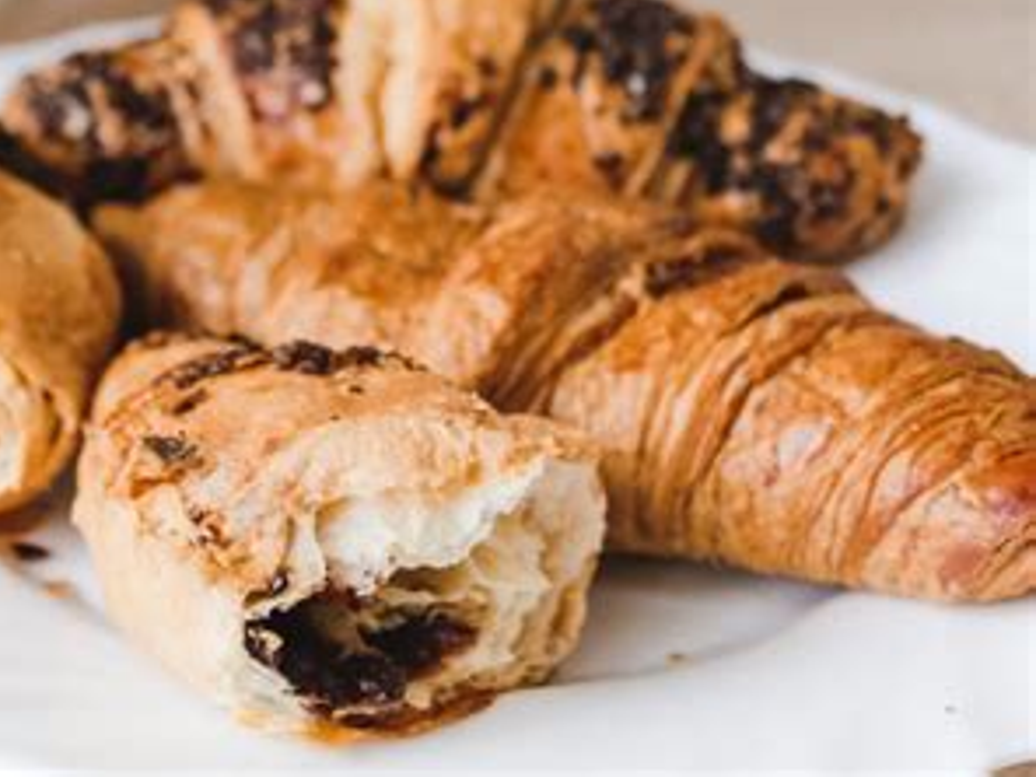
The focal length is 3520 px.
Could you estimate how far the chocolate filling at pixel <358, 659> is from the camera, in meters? Close to 0.406 m.
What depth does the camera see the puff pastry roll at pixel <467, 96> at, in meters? Its depth is about 0.485 m.
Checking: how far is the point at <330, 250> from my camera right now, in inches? Close to 18.1 in.
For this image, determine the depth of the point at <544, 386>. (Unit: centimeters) Depth: 44.0 cm.
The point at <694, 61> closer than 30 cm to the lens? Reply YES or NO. NO
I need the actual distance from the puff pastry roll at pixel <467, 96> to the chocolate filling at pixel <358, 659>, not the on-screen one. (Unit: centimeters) My estimate is 10.4 cm.
